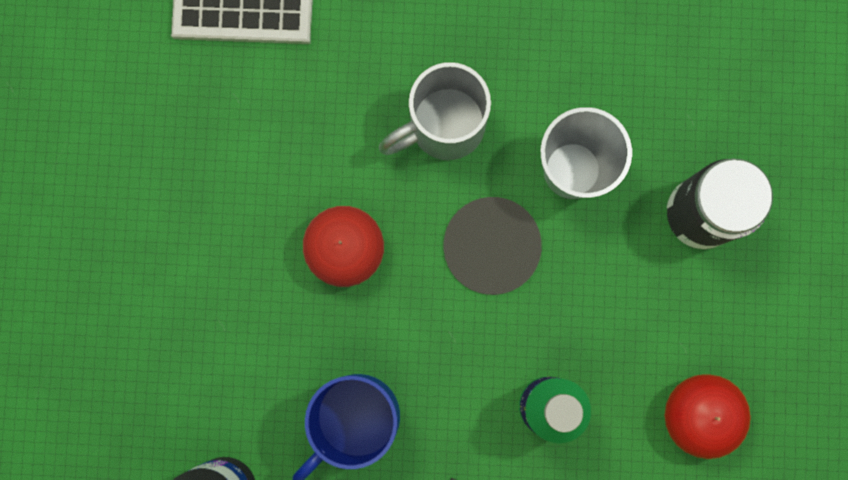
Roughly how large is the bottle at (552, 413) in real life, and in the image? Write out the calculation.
Real size ≈ 5.3 cm
Edge pixels: (541, 436), (569, 380)
Size in the image = √((569 − 541)² + (436 − 380)²) = 63 px
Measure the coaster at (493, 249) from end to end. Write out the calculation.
Real size ≈ 9.1 cm
Edge pixels: (493, 197), (493, 294)
Size in the image = 294 − 197 = 97 px
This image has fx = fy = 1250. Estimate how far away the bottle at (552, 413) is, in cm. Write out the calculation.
Distance = focal length × real size ÷ size in the image = 1250 × 5.3 ÷ 63 = 105.2 cm
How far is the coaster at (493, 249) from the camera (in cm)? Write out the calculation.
Distance = focal length × real size ÷ size in the image = 1250 × 9.1 ÷ 97 = 117.3 cm
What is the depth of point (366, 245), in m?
1.110
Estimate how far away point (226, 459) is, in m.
1.132
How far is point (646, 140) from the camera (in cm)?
118.0
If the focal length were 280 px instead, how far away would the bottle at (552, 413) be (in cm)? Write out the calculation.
Distance = focal length × real size ÷ size in the image = 280 × 5.3 ÷ 63 = 23.6 cm
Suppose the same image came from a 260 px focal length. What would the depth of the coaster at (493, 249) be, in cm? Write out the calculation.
Distance = focal length × real size ÷ size in the image = 260 × 9.1 ÷ 97 = 24.4 cm
